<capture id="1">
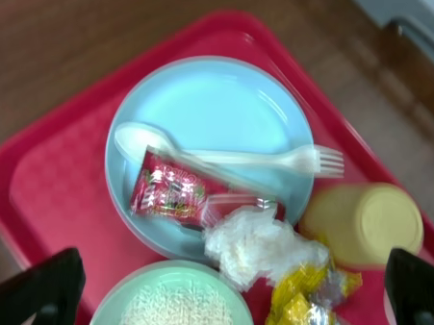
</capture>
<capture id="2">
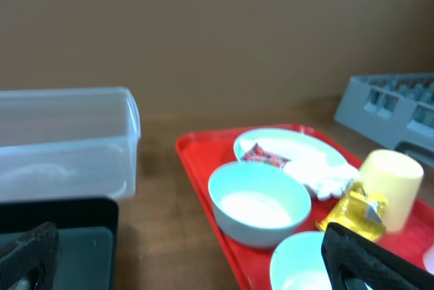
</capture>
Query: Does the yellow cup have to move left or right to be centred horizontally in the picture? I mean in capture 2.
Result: Left
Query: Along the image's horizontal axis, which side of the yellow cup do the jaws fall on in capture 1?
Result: Left
